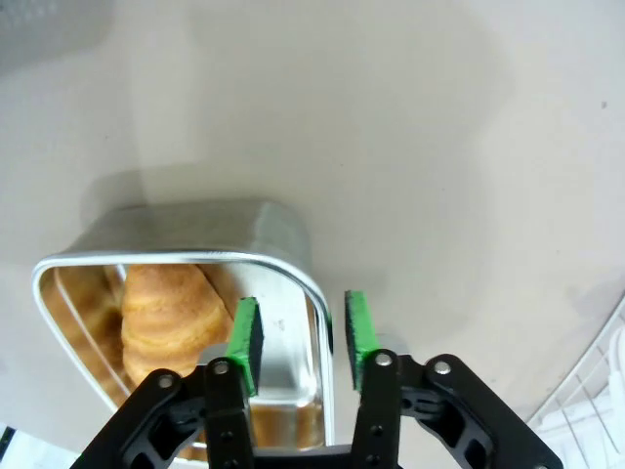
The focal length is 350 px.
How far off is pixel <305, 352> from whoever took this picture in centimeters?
19.2

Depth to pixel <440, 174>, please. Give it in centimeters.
14.0

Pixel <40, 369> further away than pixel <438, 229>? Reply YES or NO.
YES

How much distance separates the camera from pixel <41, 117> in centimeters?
12.4

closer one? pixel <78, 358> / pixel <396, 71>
pixel <396, 71>

